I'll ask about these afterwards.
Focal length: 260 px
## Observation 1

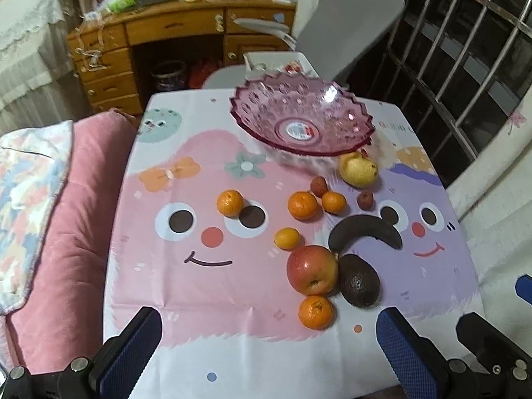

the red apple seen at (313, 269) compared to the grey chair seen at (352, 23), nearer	The red apple
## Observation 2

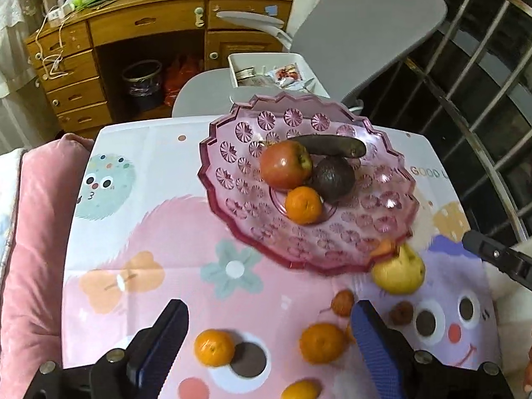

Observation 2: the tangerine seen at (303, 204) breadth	0.05 meters
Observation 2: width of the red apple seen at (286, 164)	0.07 meters
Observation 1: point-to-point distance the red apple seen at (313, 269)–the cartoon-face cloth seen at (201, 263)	0.16 meters
